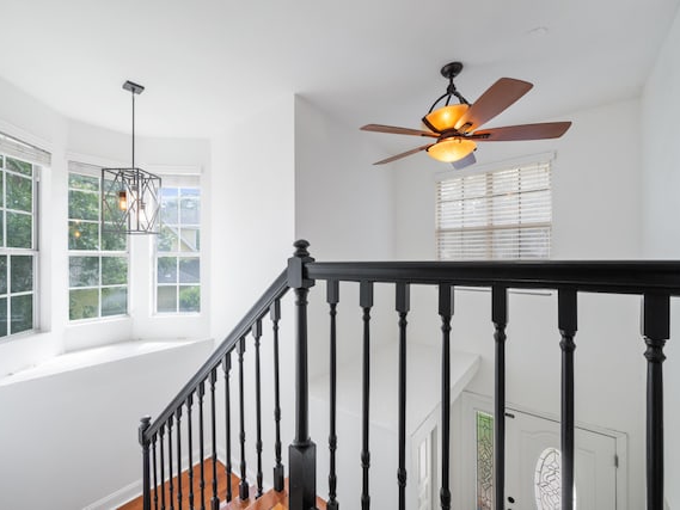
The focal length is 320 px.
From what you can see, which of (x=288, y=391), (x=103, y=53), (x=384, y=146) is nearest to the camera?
(x=103, y=53)

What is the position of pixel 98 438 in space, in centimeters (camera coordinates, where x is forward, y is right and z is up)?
(271, -211, -160)

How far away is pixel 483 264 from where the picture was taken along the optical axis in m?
0.71

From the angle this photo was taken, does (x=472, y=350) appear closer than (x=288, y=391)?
No

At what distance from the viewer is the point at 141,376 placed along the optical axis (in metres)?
2.99

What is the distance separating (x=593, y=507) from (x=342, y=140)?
422 cm

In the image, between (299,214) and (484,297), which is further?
(484,297)

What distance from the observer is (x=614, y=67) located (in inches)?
95.3

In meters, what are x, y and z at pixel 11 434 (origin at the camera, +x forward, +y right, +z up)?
(2.27, -2.42, -1.32)

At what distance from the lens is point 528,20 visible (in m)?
1.92

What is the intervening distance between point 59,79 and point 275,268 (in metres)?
2.20

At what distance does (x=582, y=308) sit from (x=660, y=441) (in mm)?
3200

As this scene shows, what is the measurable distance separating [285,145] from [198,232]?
162 cm

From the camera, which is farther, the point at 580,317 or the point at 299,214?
the point at 580,317

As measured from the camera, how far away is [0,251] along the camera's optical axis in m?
2.41

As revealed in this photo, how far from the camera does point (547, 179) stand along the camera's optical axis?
3315 mm

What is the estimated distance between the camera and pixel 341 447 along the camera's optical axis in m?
2.37

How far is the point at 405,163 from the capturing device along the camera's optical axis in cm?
423

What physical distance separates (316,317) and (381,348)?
4.67ft

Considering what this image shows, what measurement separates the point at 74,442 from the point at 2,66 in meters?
2.93

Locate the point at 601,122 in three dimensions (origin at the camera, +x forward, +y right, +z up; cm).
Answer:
(303, 241, 122)

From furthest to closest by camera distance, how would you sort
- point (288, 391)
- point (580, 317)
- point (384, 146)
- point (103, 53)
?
point (384, 146), point (580, 317), point (288, 391), point (103, 53)

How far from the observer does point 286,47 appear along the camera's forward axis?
6.89ft
